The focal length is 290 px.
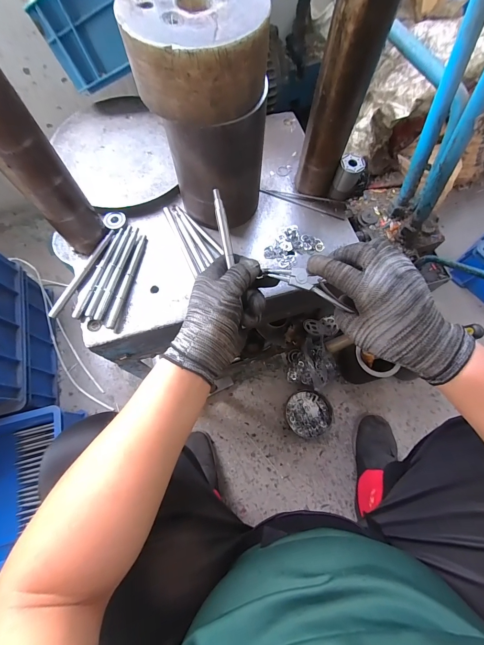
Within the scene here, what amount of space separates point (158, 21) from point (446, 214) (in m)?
1.126

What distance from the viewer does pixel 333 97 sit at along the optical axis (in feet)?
1.212

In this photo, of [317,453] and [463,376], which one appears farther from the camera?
[317,453]

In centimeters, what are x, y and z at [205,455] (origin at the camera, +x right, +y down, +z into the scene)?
(-9.2, 33.8, 74.4)

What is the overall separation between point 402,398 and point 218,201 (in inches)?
30.45

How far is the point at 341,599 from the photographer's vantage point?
0.882 ft

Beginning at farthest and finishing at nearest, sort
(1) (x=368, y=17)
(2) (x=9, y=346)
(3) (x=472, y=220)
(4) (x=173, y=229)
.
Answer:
(3) (x=472, y=220)
(2) (x=9, y=346)
(4) (x=173, y=229)
(1) (x=368, y=17)

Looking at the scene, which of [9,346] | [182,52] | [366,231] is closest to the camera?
[182,52]

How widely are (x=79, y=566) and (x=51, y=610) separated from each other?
0.030m

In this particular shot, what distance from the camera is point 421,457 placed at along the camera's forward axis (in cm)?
45.0

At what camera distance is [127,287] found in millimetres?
451

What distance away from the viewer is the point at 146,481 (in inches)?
11.00

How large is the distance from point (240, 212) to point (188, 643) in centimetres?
50.0

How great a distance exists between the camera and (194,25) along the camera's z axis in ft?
0.883

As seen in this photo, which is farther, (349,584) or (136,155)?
(136,155)

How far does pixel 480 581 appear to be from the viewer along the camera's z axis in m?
0.327

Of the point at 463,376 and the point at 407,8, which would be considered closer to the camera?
the point at 463,376

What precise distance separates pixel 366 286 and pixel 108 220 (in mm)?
416

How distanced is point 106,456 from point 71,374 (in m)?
0.664

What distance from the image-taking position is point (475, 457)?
377 mm

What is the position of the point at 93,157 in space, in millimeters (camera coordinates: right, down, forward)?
(-265, -294, 522)

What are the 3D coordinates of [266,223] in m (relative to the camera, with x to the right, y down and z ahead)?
(0.042, -0.169, 0.501)

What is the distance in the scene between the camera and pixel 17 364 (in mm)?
699
